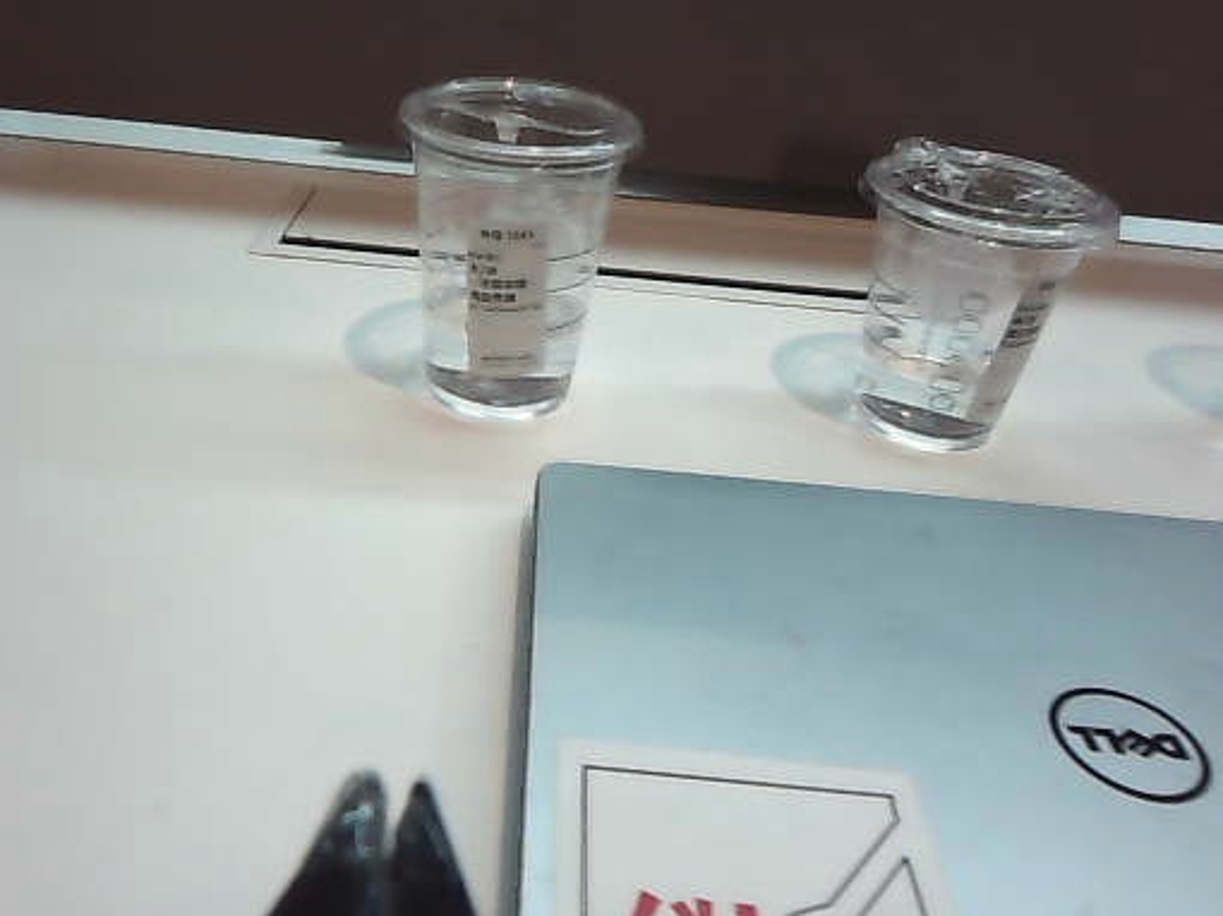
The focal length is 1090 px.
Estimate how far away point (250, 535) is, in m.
0.377
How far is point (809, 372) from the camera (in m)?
0.516
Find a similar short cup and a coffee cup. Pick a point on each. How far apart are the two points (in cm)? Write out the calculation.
Similar short cup: pixel (511, 255), depth: about 41.3 cm
Coffee cup: pixel (972, 303), depth: about 42.3 cm
Gap in the image plane: about 17.9 cm
Depth gap = 42.3 - 41.3 = 1.0 cm
Total distance = sqrt(gap in the image plane^2 + depth gap^2) = sqrt(17.9^2 + 1.0^2) = 17.9 cm
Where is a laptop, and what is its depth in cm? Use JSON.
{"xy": [866, 622], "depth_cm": 33.1}
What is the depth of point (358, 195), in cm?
68.5
